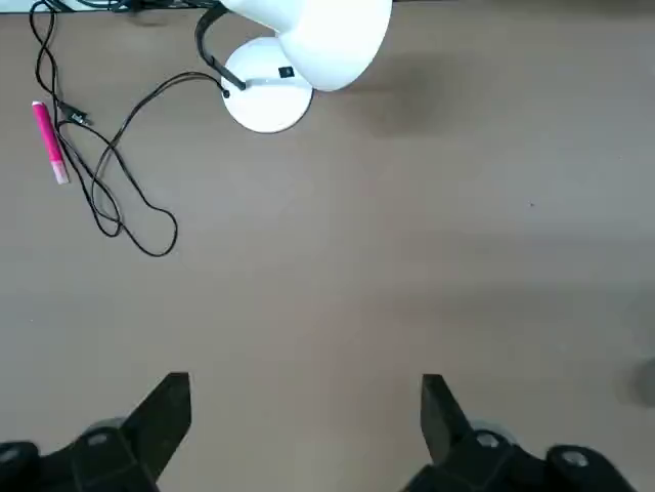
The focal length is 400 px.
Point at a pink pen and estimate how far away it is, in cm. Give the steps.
Position in the image: (39, 110)
Edges: (37, 101), (64, 182)
Size in pixels = sqrt((64 - 37)^2 + (182 - 101)^2) = 85 px
Actual size: about 13.0 cm
Distance = focal length * actual size / size in pixels = 400 * 13.0 / 85 = 61.2 cm
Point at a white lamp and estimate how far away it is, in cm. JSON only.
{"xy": [325, 41], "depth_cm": 31.4}
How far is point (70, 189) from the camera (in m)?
0.643
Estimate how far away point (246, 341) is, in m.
0.647
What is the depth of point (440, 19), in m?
0.577
